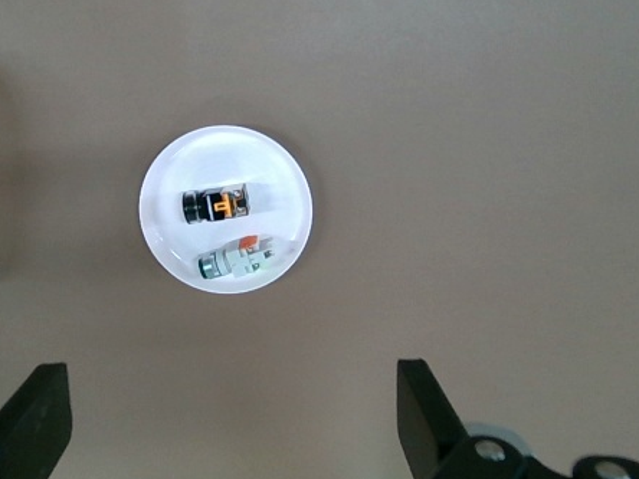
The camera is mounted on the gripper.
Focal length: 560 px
Does a rightward nudge carry the plate located at [210, 160] toward the centre or away from the centre of the image? Format: JSON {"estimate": "toward the centre"}
Would the plate located at [210, 160] mostly fit inside a crop of the image's left half? Format: JSON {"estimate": "yes"}
